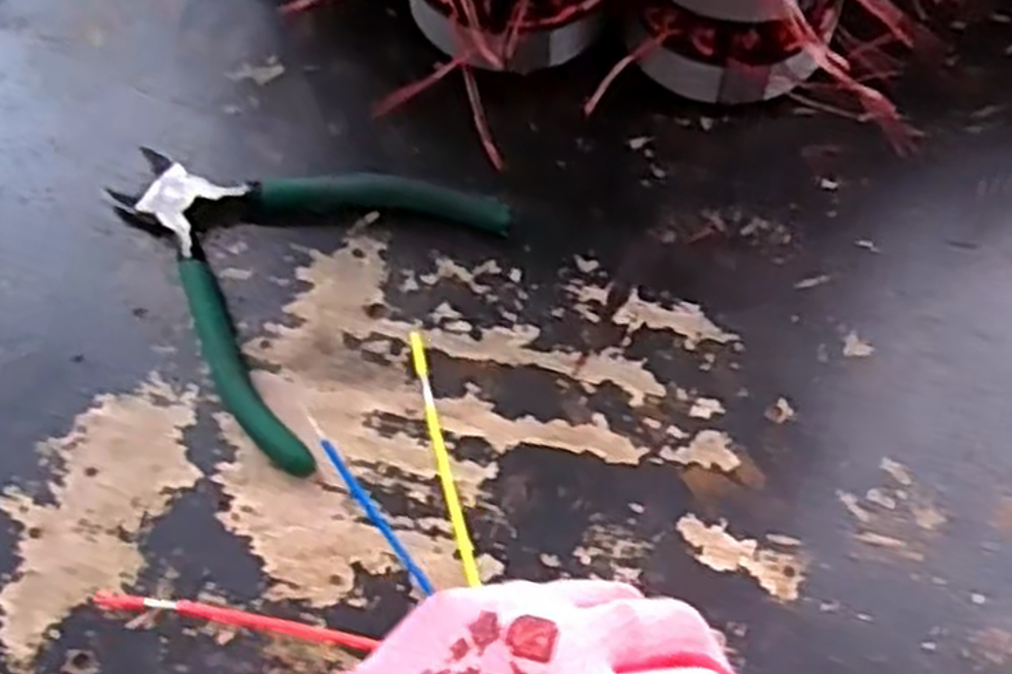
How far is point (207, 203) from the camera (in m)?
0.395
